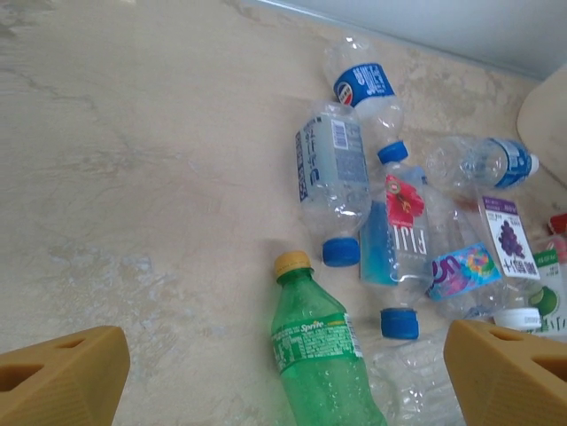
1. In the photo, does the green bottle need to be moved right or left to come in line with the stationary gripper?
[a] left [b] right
[a] left
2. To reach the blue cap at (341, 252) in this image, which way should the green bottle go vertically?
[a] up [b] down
[a] up
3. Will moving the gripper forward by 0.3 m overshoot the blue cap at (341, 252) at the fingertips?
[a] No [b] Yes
[b] Yes
